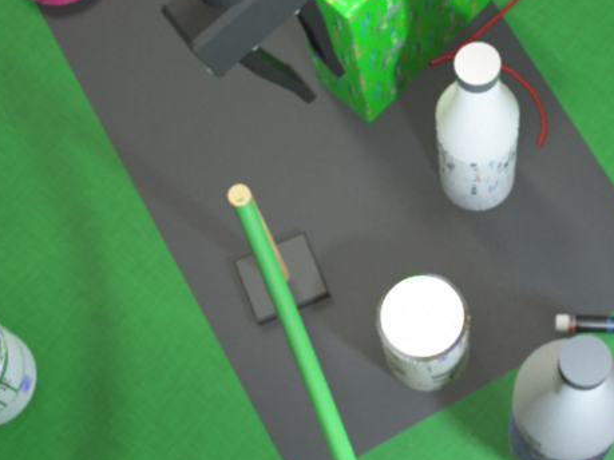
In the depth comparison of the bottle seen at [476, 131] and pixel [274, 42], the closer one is the bottle seen at [476, 131].
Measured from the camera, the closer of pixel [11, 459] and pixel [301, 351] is pixel [301, 351].
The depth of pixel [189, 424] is 45.1 inches.
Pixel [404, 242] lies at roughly 46.0 inches from the camera.
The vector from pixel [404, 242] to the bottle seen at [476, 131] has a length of 6.9 inches.
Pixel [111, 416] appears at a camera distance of 45.4 inches.
